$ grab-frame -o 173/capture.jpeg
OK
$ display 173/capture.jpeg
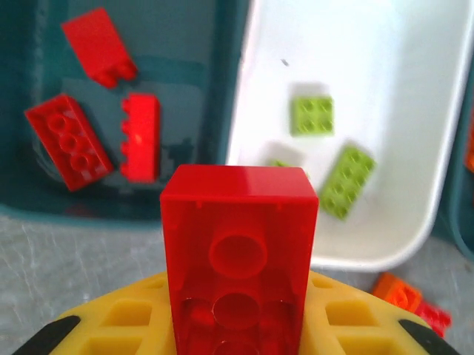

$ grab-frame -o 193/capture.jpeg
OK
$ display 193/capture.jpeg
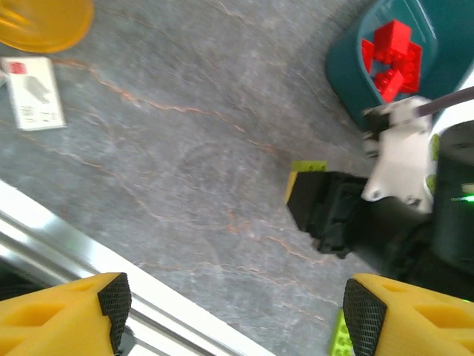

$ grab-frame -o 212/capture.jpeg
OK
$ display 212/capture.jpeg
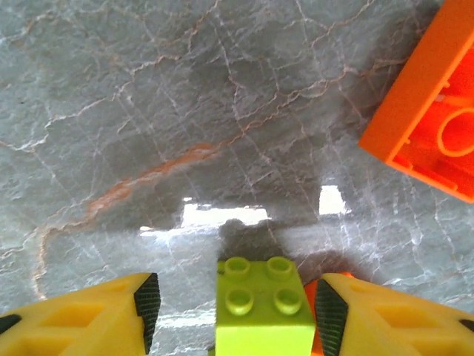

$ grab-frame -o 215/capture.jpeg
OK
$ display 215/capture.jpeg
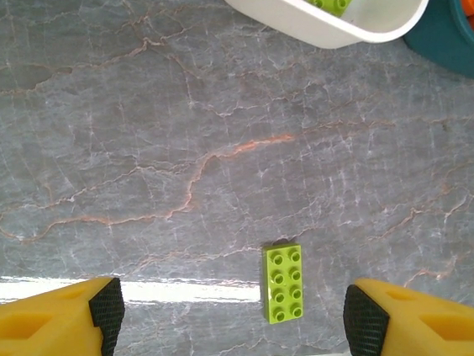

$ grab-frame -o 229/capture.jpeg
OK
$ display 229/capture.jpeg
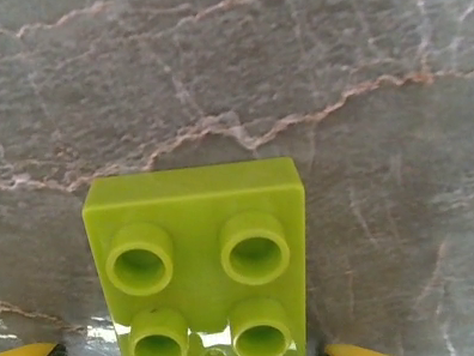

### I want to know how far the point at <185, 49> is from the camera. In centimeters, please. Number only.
6.4

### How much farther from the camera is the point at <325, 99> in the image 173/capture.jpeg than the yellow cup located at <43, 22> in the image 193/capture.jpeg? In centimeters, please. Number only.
4.3

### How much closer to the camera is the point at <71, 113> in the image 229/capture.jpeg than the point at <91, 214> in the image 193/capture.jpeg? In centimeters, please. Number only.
19.6

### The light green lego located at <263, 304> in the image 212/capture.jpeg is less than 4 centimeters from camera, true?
No.

